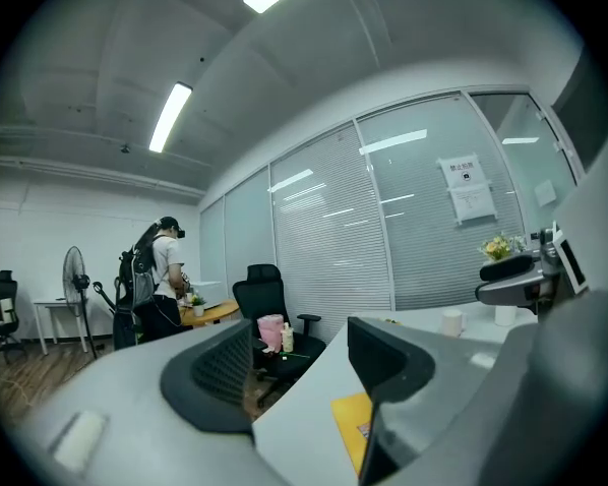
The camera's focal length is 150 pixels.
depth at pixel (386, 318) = 0.7 m
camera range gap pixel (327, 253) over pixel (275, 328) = 0.2 m
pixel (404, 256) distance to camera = 1.0 m
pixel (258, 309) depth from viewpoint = 1.2 m
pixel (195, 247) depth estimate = 2.7 m
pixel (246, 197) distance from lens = 2.0 m
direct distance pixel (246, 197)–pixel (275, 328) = 1.7 m
